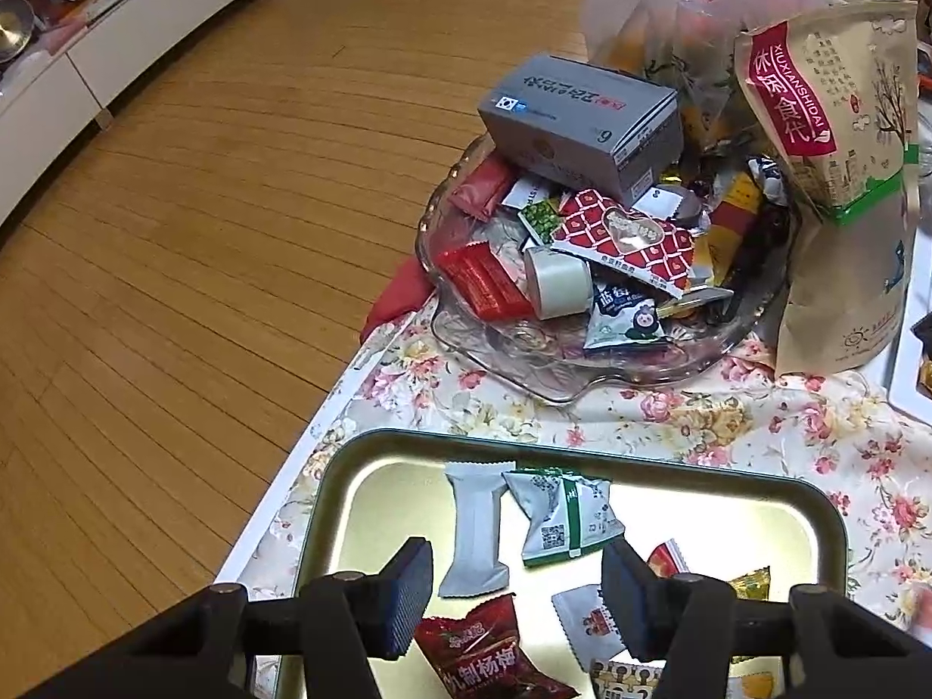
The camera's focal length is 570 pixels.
Question: For someone behind the camera facing the same way, is the red-and-white packet at (x=653, y=252) on their left-hand side?
A. yes
B. no
Answer: B. no

Question: If something struck the red-and-white packet at (x=653, y=252) on its right as seen in the photo, would the red-and-white packet at (x=653, y=252) move toward the middle or the edge of the frame?
A. the middle
B. the edge
Answer: A. the middle

